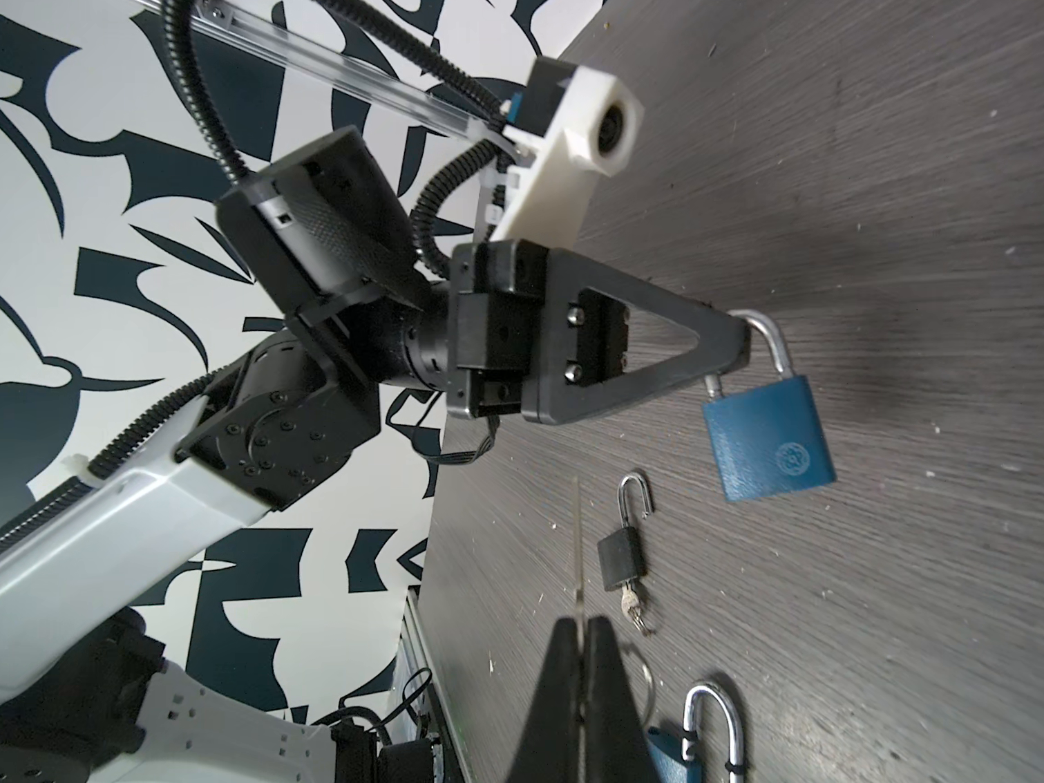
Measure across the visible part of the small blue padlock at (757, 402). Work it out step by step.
Actual span ~ 3.6 cm
Edge pixels: (705, 418), (810, 388)
Apparent span = sqrt((810 - 705)**2 + (418 - 388)**2) = 109 px
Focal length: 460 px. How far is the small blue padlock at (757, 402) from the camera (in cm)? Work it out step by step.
Depth = focal length * actual span / apparent span = 460 * 3.6 / 109 = 15.2 cm
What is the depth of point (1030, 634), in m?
0.13
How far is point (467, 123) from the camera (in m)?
0.78
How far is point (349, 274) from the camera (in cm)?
20.5
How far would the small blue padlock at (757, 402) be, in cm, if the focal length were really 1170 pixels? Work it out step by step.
Depth = focal length * actual span / apparent span = 1170 * 3.6 / 109 = 38.6 cm
